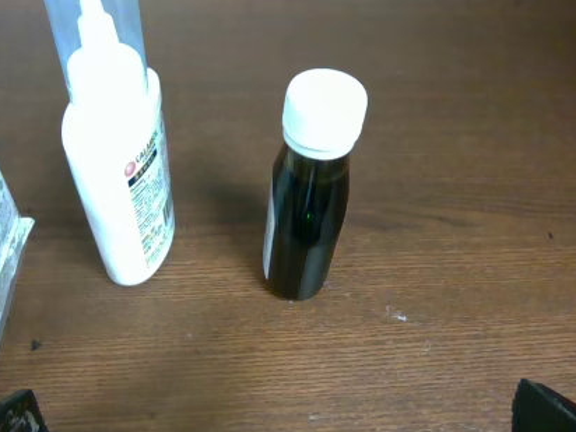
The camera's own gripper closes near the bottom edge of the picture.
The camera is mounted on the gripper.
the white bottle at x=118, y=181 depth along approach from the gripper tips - 4.0 inches
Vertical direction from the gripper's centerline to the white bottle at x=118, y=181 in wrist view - Up
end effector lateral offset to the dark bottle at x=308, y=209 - Right: 0.8 inches
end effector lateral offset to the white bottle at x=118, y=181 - Left: 2.2 inches
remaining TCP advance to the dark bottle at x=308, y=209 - 4.2 inches
